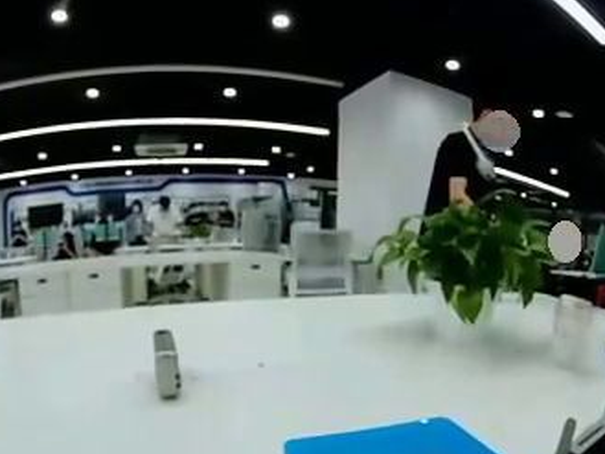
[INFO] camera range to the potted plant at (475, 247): 67.9 centimetres.
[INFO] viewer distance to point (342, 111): 426.1 centimetres.
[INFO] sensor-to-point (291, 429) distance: 39.1 centimetres.
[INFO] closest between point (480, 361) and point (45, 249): Point (480, 361).
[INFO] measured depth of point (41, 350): 63.1 centimetres.
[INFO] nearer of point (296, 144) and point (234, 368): Point (234, 368).
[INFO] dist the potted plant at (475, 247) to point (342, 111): 383.2 centimetres.
